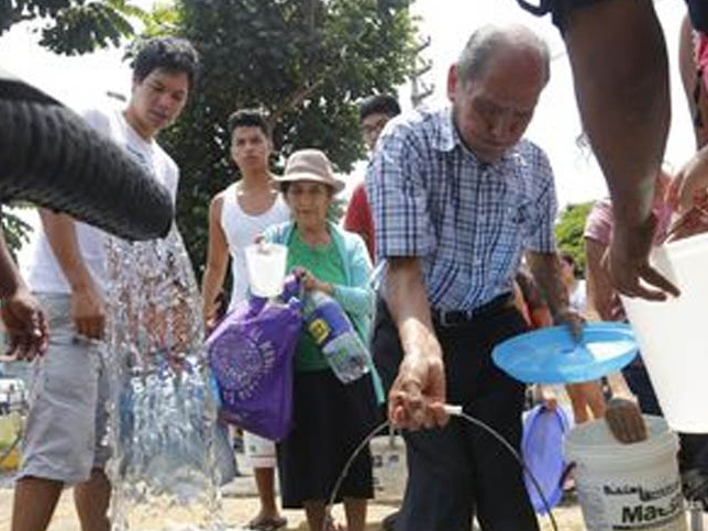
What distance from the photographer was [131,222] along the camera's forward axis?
843mm

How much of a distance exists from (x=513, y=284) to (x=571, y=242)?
3487 cm

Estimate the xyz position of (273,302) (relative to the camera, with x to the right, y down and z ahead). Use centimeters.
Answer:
(-29, 13, 360)

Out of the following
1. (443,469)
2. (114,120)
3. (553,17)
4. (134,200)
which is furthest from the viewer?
(114,120)

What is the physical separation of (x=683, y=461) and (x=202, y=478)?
64.3 inches

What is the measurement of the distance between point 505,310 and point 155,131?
4.57 feet

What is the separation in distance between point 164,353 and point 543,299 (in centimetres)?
126

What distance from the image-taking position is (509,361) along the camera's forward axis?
256 cm

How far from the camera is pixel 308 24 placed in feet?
52.4

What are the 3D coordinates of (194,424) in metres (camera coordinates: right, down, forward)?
(-0.39, 0.38, 2.41)

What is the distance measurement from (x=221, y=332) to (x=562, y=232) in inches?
1458

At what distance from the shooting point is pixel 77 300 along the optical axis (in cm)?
287

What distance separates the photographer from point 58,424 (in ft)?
9.71

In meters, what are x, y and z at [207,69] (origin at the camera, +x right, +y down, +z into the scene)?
(-2.24, -2.98, 15.35)

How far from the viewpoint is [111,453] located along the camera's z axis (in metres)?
3.11

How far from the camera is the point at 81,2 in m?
11.7

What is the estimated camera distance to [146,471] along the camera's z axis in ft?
7.59

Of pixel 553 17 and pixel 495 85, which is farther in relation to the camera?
pixel 495 85

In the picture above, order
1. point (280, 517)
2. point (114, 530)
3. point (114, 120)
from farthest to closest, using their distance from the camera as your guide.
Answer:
1. point (280, 517)
2. point (114, 120)
3. point (114, 530)

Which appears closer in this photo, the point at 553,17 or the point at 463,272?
the point at 553,17

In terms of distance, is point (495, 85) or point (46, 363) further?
point (46, 363)

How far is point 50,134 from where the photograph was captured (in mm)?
638

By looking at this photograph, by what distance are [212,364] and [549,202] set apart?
130cm
